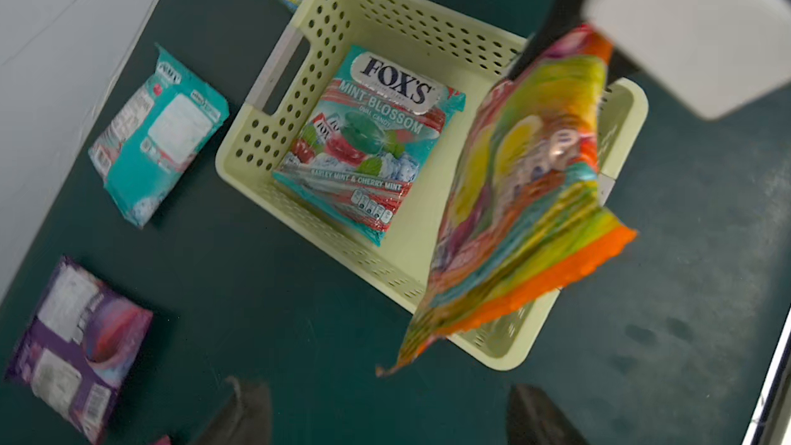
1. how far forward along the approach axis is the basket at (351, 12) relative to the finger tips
38.6 centimeters
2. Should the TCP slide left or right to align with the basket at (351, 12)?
left
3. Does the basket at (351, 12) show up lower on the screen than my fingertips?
no
